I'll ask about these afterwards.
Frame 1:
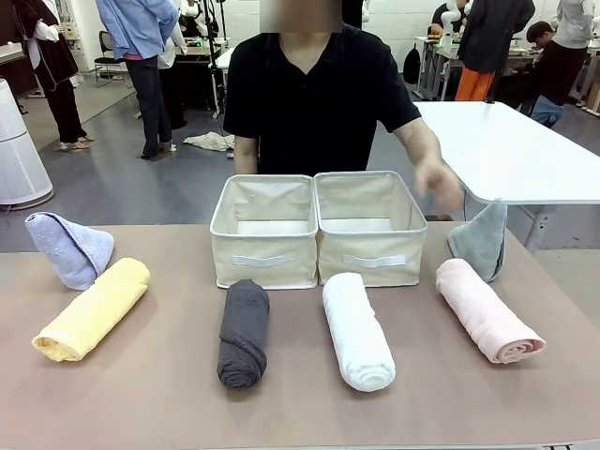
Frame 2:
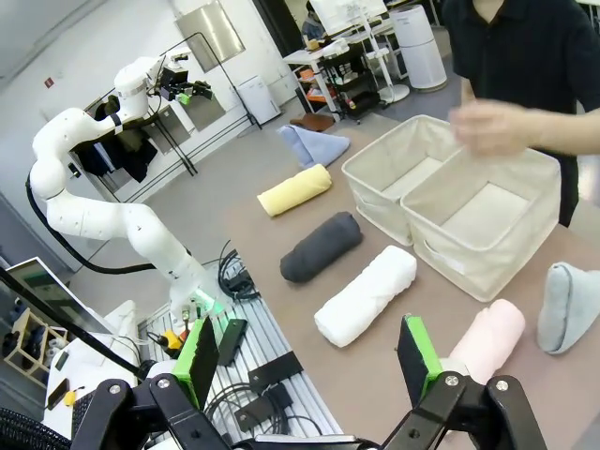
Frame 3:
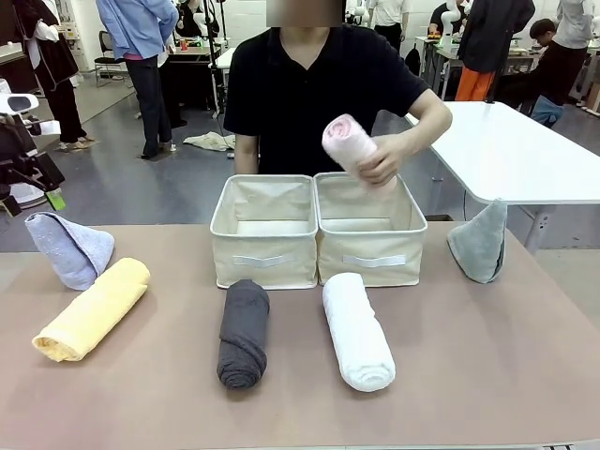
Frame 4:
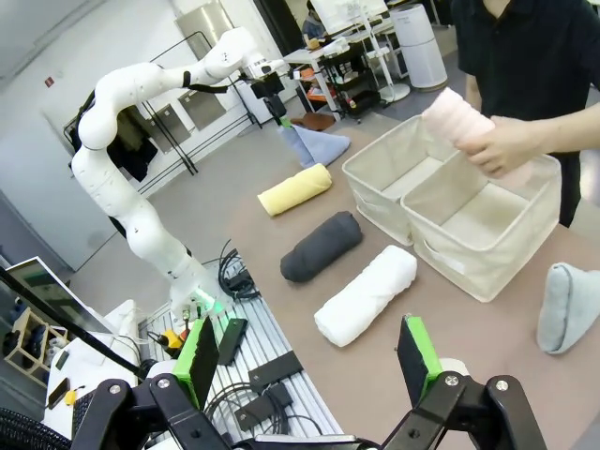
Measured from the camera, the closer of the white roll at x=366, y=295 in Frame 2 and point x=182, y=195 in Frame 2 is the white roll at x=366, y=295 in Frame 2.
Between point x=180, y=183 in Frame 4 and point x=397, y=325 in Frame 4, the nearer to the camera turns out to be point x=397, y=325 in Frame 4.
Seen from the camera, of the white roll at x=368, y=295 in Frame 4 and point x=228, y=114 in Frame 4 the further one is point x=228, y=114 in Frame 4.
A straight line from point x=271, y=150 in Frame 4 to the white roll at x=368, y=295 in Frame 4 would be 304.6 cm long.
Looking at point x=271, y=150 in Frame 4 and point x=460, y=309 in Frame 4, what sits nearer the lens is point x=460, y=309 in Frame 4.
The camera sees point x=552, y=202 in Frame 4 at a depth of 52.7 cm.
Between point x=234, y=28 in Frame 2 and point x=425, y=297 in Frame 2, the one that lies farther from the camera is point x=234, y=28 in Frame 2.
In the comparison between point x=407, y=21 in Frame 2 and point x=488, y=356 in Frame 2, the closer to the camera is point x=488, y=356 in Frame 2.
